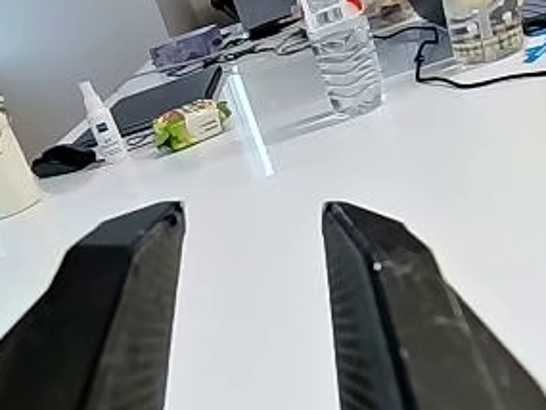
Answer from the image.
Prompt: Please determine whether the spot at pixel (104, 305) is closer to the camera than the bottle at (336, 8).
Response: yes

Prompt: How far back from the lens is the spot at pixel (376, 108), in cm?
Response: 62.3 centimetres

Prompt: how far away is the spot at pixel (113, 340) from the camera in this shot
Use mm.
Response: 63 millimetres

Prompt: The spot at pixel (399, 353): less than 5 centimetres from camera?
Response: no

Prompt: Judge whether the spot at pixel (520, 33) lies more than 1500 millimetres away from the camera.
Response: no

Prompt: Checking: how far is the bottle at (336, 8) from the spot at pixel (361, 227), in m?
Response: 0.535 metres

